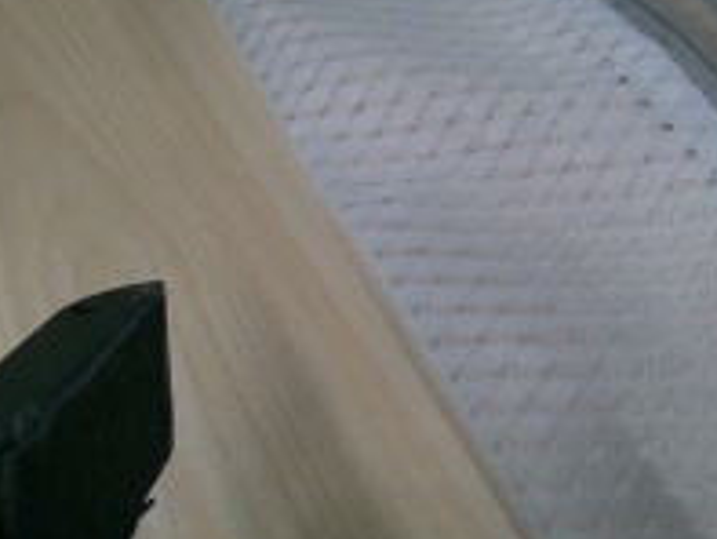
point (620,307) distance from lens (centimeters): 13.6
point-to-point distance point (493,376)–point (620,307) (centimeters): 2.6
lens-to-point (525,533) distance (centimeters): 11.7
